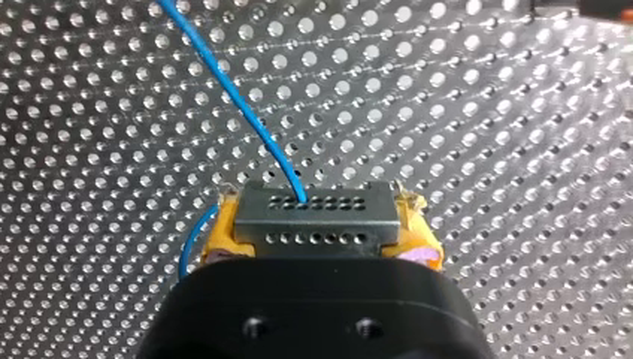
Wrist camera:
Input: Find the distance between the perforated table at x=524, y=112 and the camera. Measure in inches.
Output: 10.9
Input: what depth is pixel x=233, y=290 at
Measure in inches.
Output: 3.1
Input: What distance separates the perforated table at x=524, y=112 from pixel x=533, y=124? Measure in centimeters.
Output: 1.0
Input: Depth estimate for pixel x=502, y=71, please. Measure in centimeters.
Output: 27.0
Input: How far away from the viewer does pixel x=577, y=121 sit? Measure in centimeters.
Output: 27.4
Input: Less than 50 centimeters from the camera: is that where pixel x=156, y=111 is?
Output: yes
